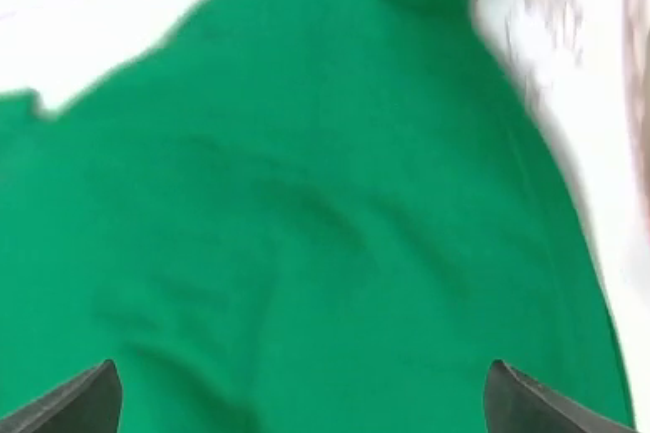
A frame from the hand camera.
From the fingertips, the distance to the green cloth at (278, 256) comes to 284 mm.
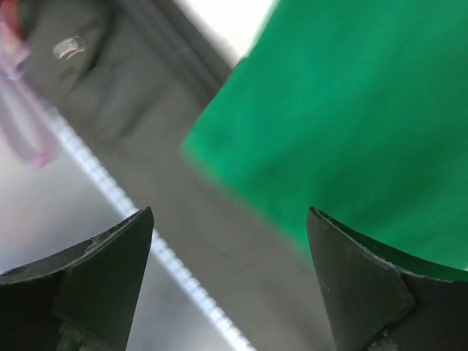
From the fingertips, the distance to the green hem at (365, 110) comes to 88 mm.
